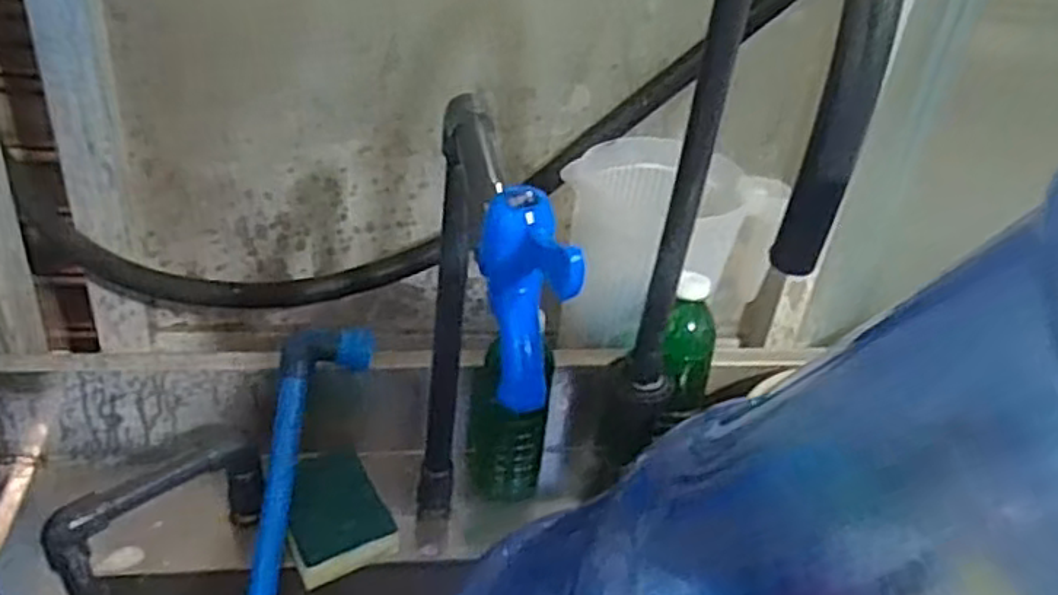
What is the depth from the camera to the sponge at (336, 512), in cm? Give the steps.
Edge pixels: (306, 457), (354, 571)
Actual size across the view ≈ 9.8 cm
Apparent size = √((354 - 306)² + (571 - 457)²) = 124 px
Focal length ≈ 860 px
Distance from the camera = focal length · actual size / apparent size = 860 · 9.8 / 124 = 68.0 cm
